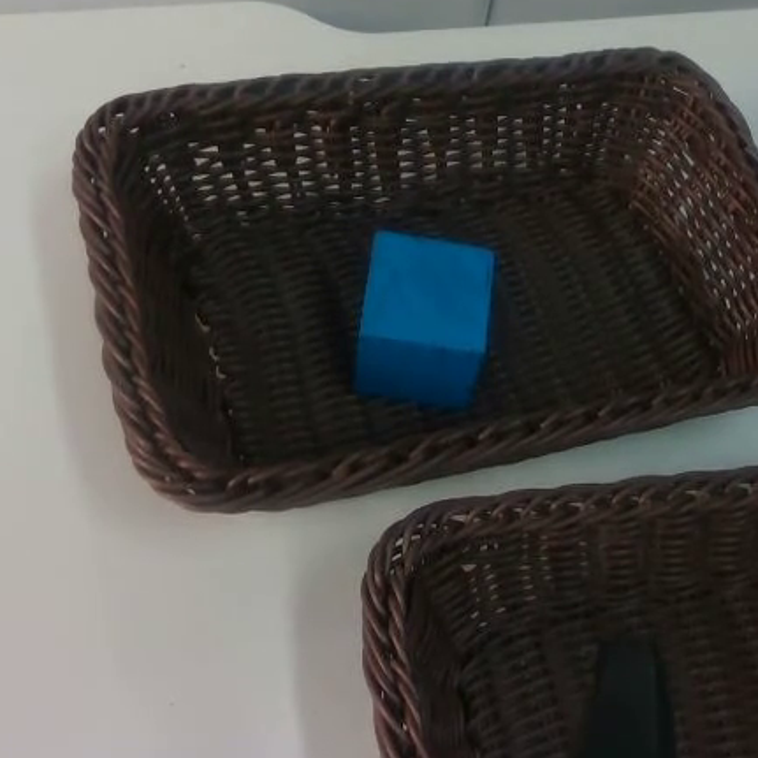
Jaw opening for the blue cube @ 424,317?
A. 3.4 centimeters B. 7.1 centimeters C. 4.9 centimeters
C.
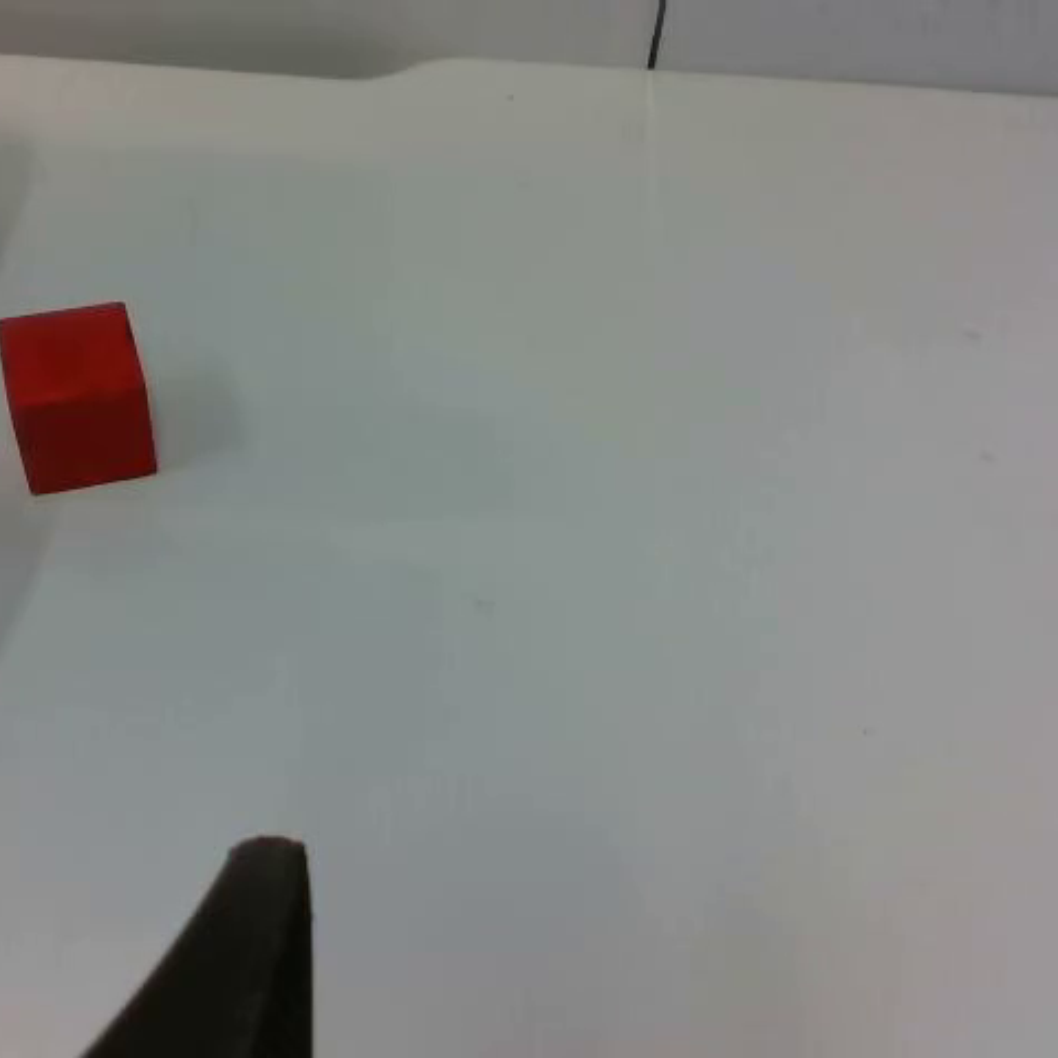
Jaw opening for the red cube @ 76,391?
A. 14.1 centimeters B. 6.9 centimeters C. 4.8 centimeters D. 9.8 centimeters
C.
